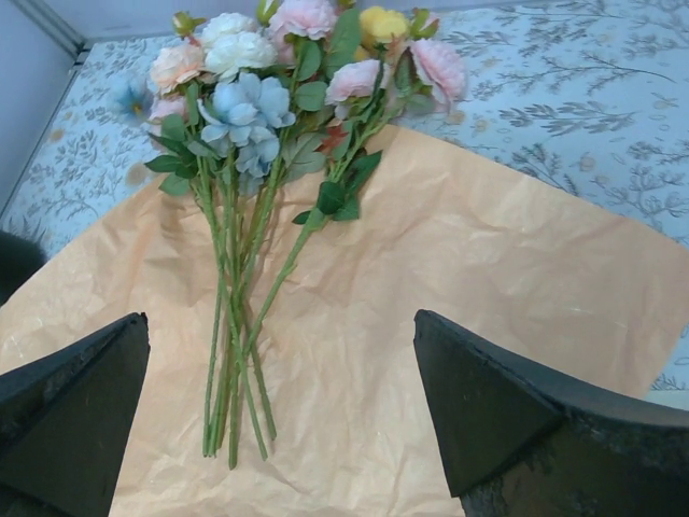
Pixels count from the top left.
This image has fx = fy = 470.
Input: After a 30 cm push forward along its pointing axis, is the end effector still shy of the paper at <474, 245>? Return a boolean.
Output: False
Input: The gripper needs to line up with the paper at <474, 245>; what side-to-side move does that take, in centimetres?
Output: 15.3 cm right
